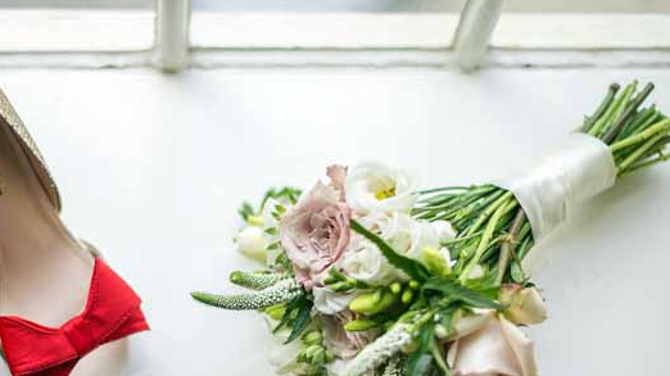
Q: At what distance from the camera does the bridal bouquet at (420,286) appear, in centimeters?
A: 57.9 centimetres
Q: Point (516,84) or the red fabric bow at (72,336): which one is farther away from the camera?
A: point (516,84)
Q: The white satin ribbon wrap at (562,181) — depth, in centimeters?
A: 67.0 centimetres
Q: Give me the range from the camera to point (177,370). Use centimeters.
A: 67.5 centimetres
Q: What distance separates point (186,317) from the camera, in centimeters?
A: 68.9 centimetres
